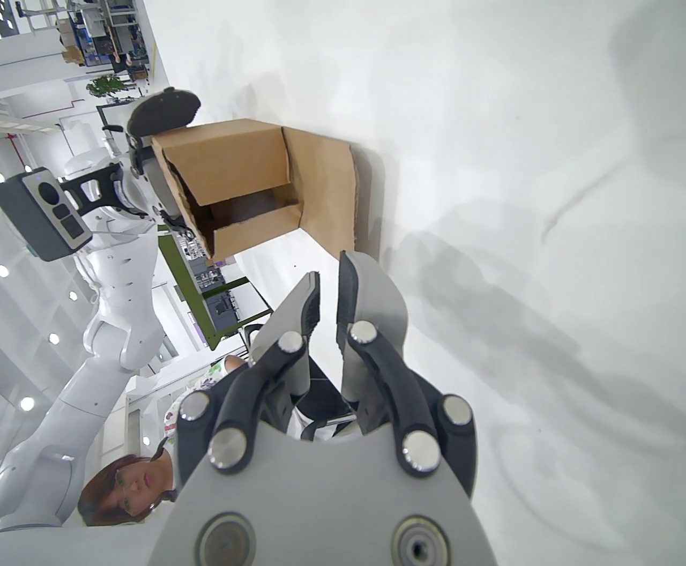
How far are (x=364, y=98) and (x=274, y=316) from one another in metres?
0.098

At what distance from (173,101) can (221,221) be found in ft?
0.304

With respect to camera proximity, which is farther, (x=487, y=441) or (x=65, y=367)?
(x=65, y=367)

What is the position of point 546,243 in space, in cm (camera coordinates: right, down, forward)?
(6.0, -0.7, 7.0)

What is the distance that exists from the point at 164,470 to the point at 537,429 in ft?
3.438

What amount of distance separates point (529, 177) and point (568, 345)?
0.054 meters

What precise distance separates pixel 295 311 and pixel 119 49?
5.051 metres

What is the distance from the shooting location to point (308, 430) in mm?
715

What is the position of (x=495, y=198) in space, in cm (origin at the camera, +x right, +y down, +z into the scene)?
(5.0, -2.2, 7.7)

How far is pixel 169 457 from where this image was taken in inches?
30.51

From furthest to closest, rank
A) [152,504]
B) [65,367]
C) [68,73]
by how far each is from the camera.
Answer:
[65,367], [68,73], [152,504]

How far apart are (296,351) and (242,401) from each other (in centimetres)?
2.1

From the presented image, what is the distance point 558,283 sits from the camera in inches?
2.79

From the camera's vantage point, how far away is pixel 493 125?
6.9cm

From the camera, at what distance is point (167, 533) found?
0.042 m

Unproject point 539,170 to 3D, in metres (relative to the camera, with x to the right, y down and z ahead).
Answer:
(0.054, -0.026, 0.064)

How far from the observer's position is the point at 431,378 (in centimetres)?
15.0

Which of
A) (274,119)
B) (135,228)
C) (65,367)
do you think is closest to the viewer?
(274,119)

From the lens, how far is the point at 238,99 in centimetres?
22.5

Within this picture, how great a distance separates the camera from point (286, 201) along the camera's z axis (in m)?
0.202

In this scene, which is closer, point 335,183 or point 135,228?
point 335,183

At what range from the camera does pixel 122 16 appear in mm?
2863

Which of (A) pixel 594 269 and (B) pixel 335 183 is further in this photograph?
(B) pixel 335 183
